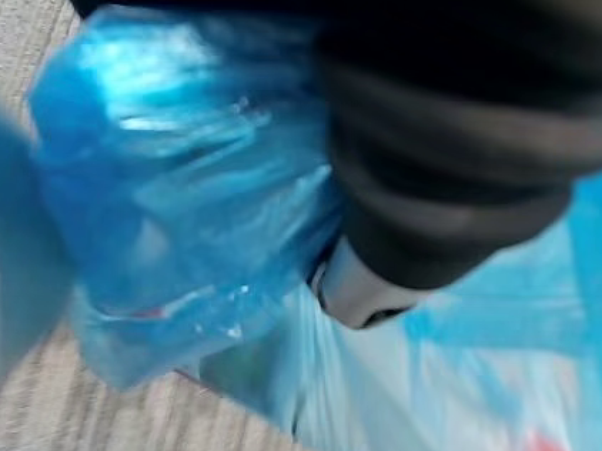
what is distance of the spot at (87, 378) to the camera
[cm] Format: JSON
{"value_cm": 51.1}
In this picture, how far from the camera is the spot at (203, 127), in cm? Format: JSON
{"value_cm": 7.2}
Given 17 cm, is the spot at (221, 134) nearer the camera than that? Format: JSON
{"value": true}
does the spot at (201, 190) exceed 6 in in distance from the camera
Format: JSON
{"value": false}
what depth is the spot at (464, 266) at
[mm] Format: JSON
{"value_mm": 65}
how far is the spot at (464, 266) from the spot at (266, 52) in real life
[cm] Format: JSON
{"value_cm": 4.5}
